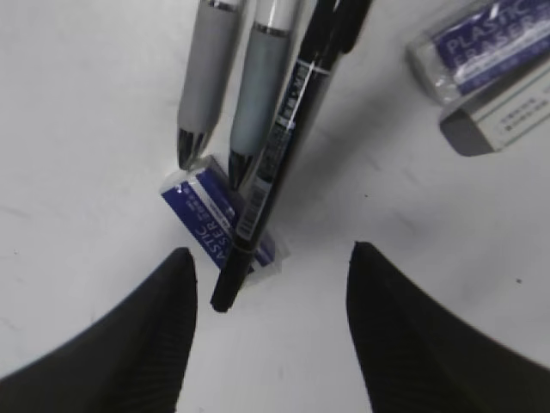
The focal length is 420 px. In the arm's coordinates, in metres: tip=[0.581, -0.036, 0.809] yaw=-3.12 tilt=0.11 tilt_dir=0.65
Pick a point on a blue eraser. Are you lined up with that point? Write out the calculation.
Blue eraser: at (220, 220)
Where the gripper would land: (279, 210)
Offset right in the picture ≈ -0.020 m
Offset up in the picture ≈ 0.001 m
Picture right, in the arm's axes = (cos(yaw), sin(yaw)) = (cos(-3.12), sin(-3.12)) = (-1.000, -0.022)
Picture up, in the arm's axes = (-sin(yaw), cos(yaw)) = (0.022, -1.000)
Move = offset right · picture right + offset up · picture up = -0.020 · (-1.000, -0.022) + 0.001 · (0.022, -1.000) = (0.020, -0.001) m
New position = tip + move = (0.581, -0.036) + (0.020, -0.001) = (0.601, -0.037) m
Distance to move = √(0.020² + (-0.001)²) = 0.02002 m
Lined up (within 0.02 m)? 0.02002 ≥ 0.02, so no
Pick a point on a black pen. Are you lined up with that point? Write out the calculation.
Black pen: at (275, 163)
Where the gripper would land: (279, 210)
Offset right in the picture ≈ -0.001 m
Offset up in the picture ≈ 0.024 m
Picture right, in the arm's axes = (cos(yaw), sin(yaw)) = (cos(-3.12), sin(-3.12)) = (-1.000, -0.022)
Picture up, in the arm's axes = (-sin(yaw), cos(yaw)) = (0.022, -1.000)
Move = offset right · picture right + offset up · picture up = -0.001 · (-1.000, -0.022) + 0.024 · (0.022, -1.000) = (0.002, -0.024) m
New position = tip + move = (0.581, -0.036) + (0.002, -0.024) = (0.583, -0.060) m
Distance to move = √(0.002² + (-0.024)²) = 0.024 m
Lined up (within 0.02 m)? 0.024 ≥ 0.02, so no
